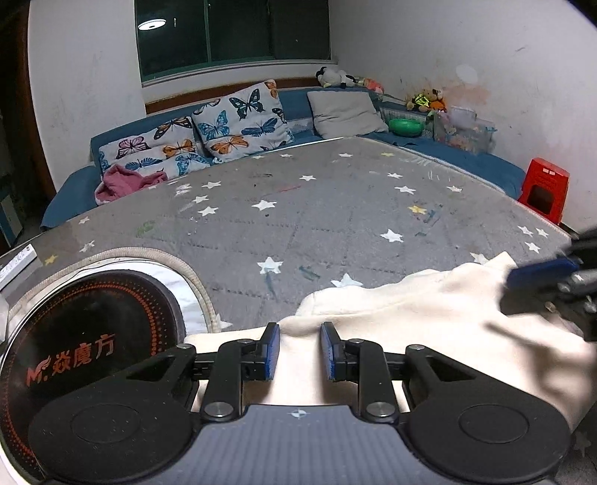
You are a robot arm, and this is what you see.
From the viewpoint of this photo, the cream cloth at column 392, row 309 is 0.18 m away.
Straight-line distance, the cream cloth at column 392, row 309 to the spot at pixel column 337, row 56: 3.23 m.
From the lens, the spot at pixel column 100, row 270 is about 0.25 m away.
